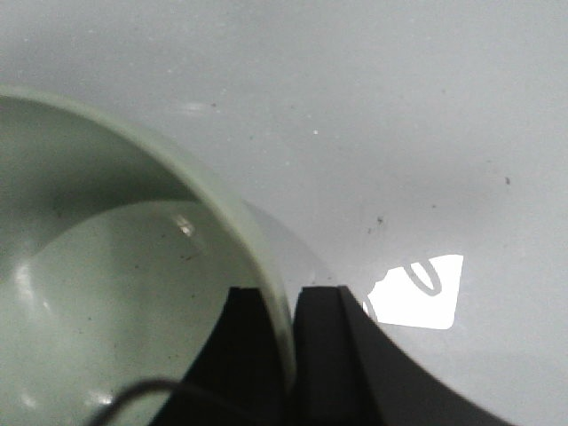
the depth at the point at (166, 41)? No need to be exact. 0.16 meters
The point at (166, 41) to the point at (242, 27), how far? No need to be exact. 0.03 meters
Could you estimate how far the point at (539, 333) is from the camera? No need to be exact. 0.16 meters
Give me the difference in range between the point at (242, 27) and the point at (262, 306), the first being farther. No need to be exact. 0.05 meters
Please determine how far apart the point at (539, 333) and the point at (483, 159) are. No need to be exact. 0.07 meters
